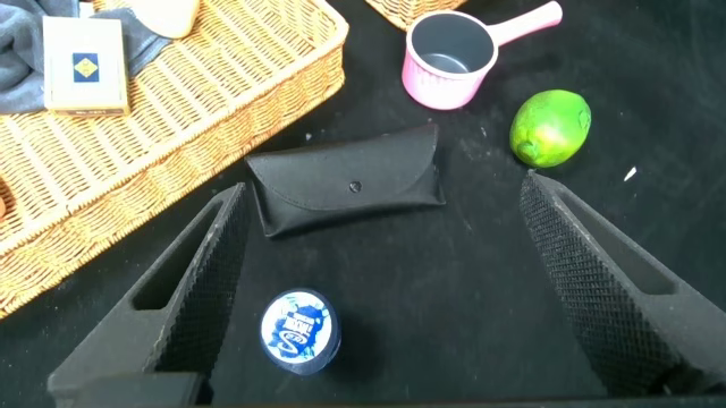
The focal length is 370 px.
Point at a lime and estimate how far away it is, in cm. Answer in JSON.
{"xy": [550, 126], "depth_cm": 31.5}
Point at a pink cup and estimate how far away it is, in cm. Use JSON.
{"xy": [452, 43], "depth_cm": 38.6}
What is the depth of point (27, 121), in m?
0.343
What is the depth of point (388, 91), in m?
0.390
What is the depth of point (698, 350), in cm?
6.4
